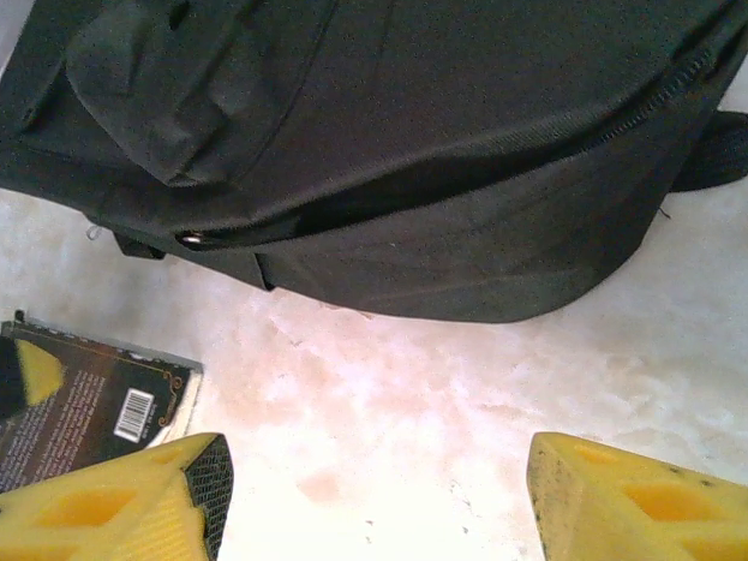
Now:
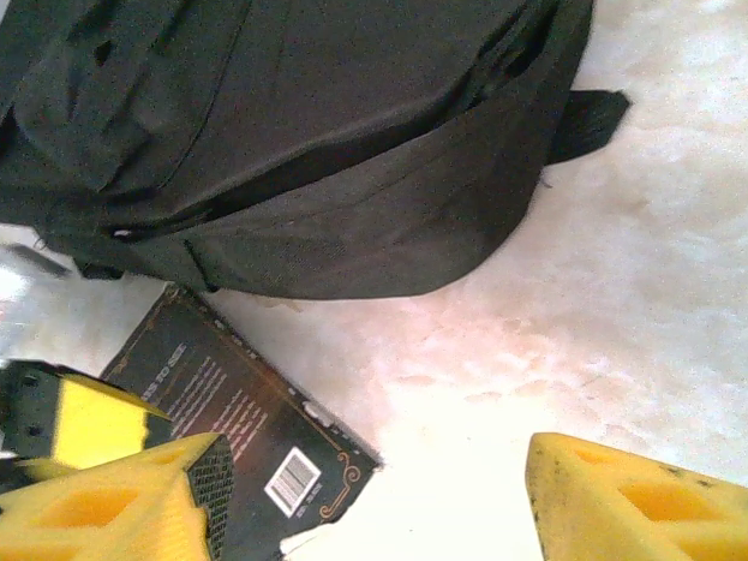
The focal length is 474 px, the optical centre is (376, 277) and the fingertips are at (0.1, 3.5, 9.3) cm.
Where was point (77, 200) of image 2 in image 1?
[136, 186]
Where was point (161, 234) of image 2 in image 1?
[238, 246]
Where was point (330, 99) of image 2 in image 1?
[459, 99]
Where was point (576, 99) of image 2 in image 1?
[718, 120]
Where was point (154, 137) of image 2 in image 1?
[232, 122]
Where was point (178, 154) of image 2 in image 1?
[257, 144]
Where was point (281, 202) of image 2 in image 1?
[390, 218]
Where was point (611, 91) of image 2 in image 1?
out of view
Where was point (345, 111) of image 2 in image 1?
[480, 116]
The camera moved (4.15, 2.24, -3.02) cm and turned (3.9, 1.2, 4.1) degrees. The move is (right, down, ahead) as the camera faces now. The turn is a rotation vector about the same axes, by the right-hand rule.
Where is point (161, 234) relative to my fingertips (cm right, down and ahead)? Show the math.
In image 1: (238, 246)
Lens distortion: small
With the camera's turn undone = (238, 246) rotated by (-3.9, -1.2, -4.1) degrees = (227, 289)
Shift in x = 227 − 161 = 66 px
Pixels from centre = 227 − 376 = -149 px
Depth = (focal length × move right − pixels from centre × move ahead) ÷ shift = (474 × 4.15 − (-149) × (-3.02)) ÷ 66 = (1967.1 − 449.98) ÷ 66 = 1517.12 ÷ 66 = 23.0 cm
Right of the camera = (x − centre x) × depth ÷ focal length = (161 − 376) × 23.0 ÷ 474 = -10.4 cm
Down from the camera = (y − centre y) × depth ÷ focal length = (234 − 277) × 23.0 ÷ 474 = -2.1 cm
Offset = (right, down, depth) − fingertips = (-10.4, -2.1, 23.0) − (0.1, 3.5, 9.3) = (-10.5, -5.6, 13.7) cm
Between the fingers? no
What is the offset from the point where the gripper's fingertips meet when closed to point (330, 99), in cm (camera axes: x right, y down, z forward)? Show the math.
In image 1: (459, 99)
Lens distortion: small
With the camera's turn undone = (459, 99) rotated by (-3.9, -1.2, -4.1) degrees = (436, 130)
Shift in x = 436 − 330 = 106 px
Pixels from centre = 436 − 376 = 60 px
Depth = (focal length × move right − pixels from centre × move ahead) ÷ shift = (474 × 4.15 − 60 × (-3.02)) ÷ 106 = (1967.1 − (-181.2)) ÷ 106 = 2148.3 ÷ 106 = 20.3 cm
Right of the camera = (x − centre x) × depth ÷ focal length = (330 − 376) × 20.3 ÷ 474 = -2.0 cm
Down from the camera = (y − centre y) × depth ÷ focal length = (99 − 277) × 20.3 ÷ 474 = -7.6 cm
Offset = (right, down, depth) − fingertips = (-2.0, -7.6, 20.3) − (0.1, 3.5, 9.3) = (-2.1, -11.1, 11.0) cm
Between the fingers? no
